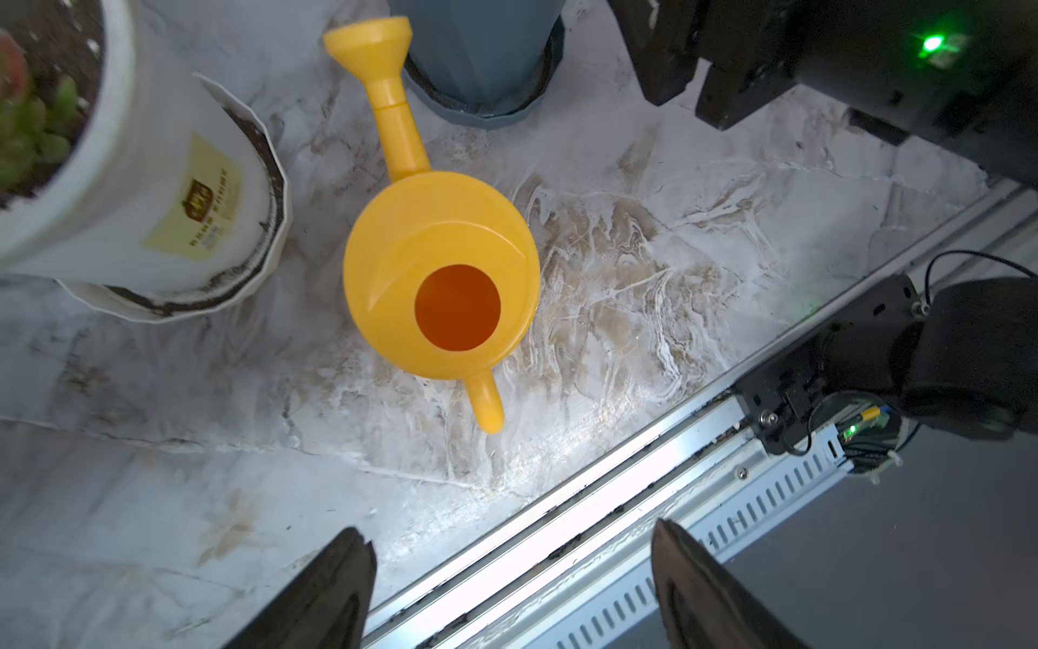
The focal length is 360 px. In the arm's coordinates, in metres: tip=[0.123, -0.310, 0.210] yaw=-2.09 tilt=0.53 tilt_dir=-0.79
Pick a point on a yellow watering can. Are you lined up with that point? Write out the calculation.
Yellow watering can: pixel (438, 269)
Where the gripper would land: (473, 415)
Gap right in the image ≈ -0.023 m
Gap up in the image ≈ 0.083 m
Image right, in the arm's axes = (cos(yaw), sin(yaw)) = (cos(-2.09), sin(-2.09)) = (-0.496, -0.868)
Image up, in the arm's axes = (-sin(yaw), cos(yaw)) = (0.868, -0.496)
Move = gap right × image right + gap up × image up = -0.023 × (-0.496, -0.868) + 0.083 × (0.868, -0.496) = (0.083, -0.021) m
Goal = tip + move = (0.123, -0.310) + (0.083, -0.021) = (0.206, -0.331) m
Length of the move = √(0.083² + (-0.021)²) = 0.086 m
Lined up (within 0.02 m)? 0.086 ≥ 0.02, so no
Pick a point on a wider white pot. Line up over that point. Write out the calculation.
Wider white pot: pixel (140, 185)
Where the gripper would land: (473, 415)
Gap right in the image ≈ -0.152 m
Gap up in the image ≈ 0.117 m
Image right, in the arm's axes = (cos(yaw), sin(yaw)) = (cos(-2.09), sin(-2.09)) = (-0.496, -0.868)
Image up, in the arm's axes = (-sin(yaw), cos(yaw)) = (0.868, -0.496)
Move = gap right × image right + gap up × image up = -0.152 × (-0.496, -0.868) + 0.117 × (0.868, -0.496) = (0.177, 0.074) m
Goal = tip + move = (0.123, -0.310) + (0.177, 0.074) = (0.300, -0.236) m
Length of the move = √(0.177² + 0.074²) = 0.192 m
Already lined up (within 0.02 m)? 0.192 ≥ 0.02, so no
